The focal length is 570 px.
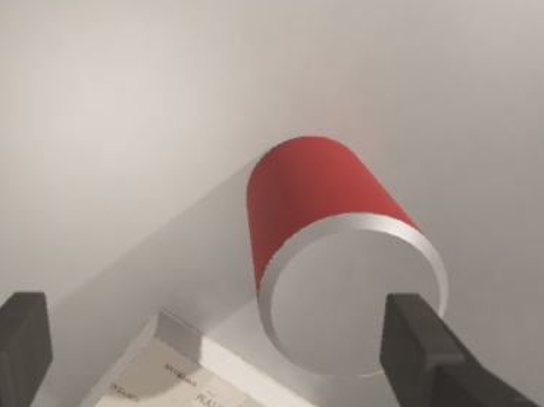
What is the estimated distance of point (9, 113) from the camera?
28.4cm

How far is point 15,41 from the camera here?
273mm

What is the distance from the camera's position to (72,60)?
10.96 inches

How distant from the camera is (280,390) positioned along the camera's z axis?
35.2 cm

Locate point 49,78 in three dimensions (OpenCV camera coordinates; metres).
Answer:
(-0.114, -0.064, 0.280)

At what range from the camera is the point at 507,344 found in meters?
0.356

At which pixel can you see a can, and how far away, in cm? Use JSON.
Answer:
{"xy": [331, 256], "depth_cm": 19.1}

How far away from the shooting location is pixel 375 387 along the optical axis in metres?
0.360

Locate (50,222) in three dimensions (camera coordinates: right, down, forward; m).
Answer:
(-0.124, 0.011, 0.306)

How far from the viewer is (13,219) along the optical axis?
304 mm

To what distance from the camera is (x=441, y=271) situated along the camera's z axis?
0.199 metres
